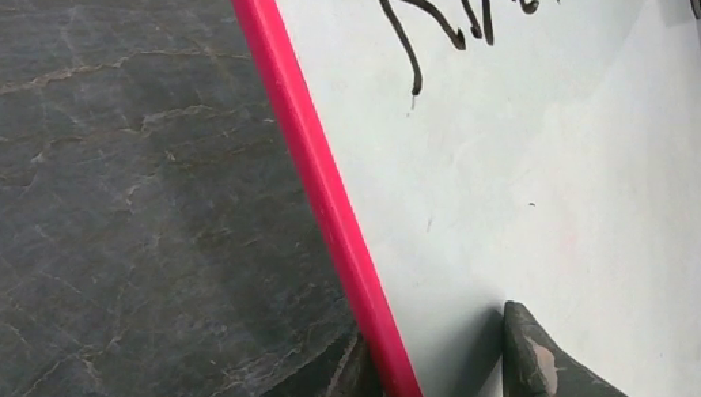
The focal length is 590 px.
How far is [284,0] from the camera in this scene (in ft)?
0.358

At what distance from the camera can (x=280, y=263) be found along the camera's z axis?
0.949 feet

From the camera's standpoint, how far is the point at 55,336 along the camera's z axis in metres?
0.239

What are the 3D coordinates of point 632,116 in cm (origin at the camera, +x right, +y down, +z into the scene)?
(10.6, -3.1, 21.0)

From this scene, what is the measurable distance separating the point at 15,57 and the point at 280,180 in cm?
12.9

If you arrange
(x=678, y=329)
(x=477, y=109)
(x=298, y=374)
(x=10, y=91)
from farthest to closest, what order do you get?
(x=10, y=91) > (x=678, y=329) > (x=477, y=109) > (x=298, y=374)

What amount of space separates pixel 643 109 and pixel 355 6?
0.492ft

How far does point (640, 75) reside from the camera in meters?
0.218

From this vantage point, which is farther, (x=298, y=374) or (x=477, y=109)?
(x=477, y=109)

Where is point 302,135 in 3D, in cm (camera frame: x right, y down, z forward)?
(-0.8, -1.1, 10.9)

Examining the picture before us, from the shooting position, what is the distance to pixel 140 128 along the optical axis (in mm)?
305

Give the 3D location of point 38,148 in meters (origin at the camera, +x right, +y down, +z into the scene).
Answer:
(-0.133, -0.020, 0.281)

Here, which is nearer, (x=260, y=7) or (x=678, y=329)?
(x=260, y=7)

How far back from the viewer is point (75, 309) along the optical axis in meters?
0.247

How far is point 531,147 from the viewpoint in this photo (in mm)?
161

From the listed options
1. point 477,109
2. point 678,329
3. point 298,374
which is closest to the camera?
point 298,374

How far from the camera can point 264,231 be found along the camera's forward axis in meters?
0.297

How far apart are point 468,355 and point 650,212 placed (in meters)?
0.126

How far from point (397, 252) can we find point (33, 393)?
0.171m

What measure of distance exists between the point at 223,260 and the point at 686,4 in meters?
0.251

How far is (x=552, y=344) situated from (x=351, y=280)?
41 mm

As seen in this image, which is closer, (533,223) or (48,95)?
(533,223)

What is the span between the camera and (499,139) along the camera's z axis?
0.492 feet
